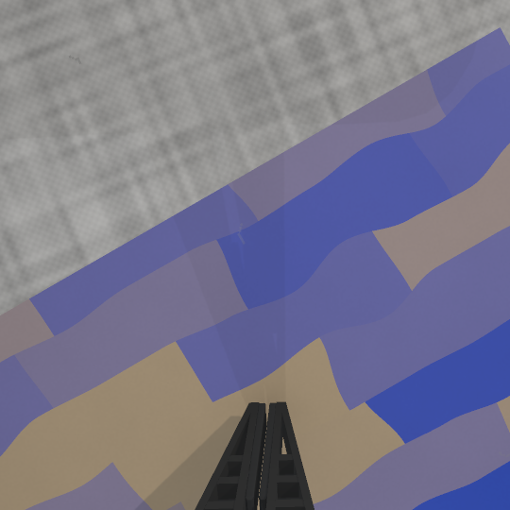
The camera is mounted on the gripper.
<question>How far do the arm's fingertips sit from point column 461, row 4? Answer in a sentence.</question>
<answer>The distance separating point column 461, row 4 from the fingertips is 4.5 inches.</answer>
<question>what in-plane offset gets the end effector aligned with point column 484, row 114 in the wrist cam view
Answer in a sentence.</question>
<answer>You point straight at point column 484, row 114 after moving 2.2 inches to the right and 2.8 inches up.</answer>
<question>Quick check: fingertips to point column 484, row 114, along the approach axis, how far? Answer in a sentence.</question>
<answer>In the pointing direction, the distance still to close between the jaws and point column 484, row 114 is 1.1 inches.</answer>
